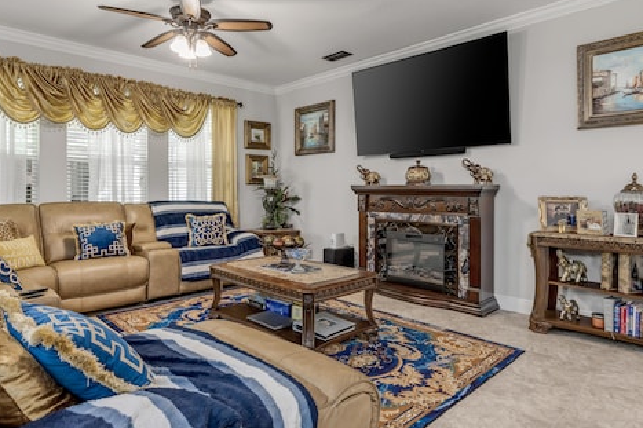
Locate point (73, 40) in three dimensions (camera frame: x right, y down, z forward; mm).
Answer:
(-2599, -1820, 4216)

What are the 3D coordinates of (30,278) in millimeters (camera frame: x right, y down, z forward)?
(-2259, 499, 3206)

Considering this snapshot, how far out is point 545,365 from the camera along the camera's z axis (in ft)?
8.79

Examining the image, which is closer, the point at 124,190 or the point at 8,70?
the point at 8,70

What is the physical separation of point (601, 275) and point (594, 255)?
28 cm

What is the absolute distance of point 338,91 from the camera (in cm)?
535

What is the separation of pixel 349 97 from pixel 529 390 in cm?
386

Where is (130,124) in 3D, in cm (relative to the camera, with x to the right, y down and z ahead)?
(-221, -103, 469)

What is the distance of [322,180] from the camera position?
5.58 metres

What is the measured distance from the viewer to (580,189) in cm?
342

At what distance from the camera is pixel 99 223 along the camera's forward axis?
4052 millimetres

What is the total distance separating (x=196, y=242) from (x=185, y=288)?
24.6 inches

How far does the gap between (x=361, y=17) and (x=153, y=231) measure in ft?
10.2

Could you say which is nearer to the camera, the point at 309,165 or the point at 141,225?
the point at 141,225

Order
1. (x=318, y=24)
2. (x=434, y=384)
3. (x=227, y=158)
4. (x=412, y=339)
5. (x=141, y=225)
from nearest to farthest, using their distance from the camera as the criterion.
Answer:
(x=434, y=384), (x=412, y=339), (x=318, y=24), (x=141, y=225), (x=227, y=158)

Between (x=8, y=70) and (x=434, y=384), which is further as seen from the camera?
(x=8, y=70)

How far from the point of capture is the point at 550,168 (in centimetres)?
359

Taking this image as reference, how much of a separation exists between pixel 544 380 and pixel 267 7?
3.38m

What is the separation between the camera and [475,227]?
3.78 meters

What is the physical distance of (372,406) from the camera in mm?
1487

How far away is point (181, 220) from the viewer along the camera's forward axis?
4.78 metres

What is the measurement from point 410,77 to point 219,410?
3.98 m

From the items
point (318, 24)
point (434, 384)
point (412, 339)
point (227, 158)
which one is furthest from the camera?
point (227, 158)
